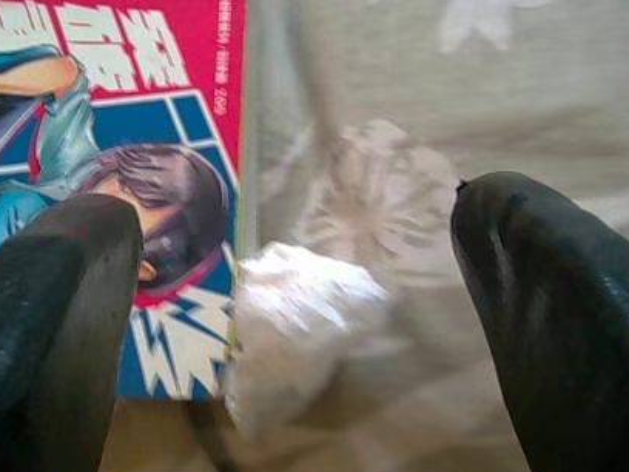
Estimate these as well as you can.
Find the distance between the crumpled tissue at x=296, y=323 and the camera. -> 18.1 centimeters.
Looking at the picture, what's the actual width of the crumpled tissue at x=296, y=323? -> I'd say 5.2 centimeters.
